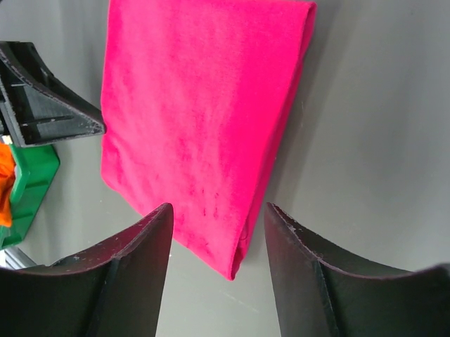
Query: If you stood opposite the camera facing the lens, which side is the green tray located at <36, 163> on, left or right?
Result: Right
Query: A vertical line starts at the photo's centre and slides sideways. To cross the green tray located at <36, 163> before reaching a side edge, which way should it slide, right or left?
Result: Left
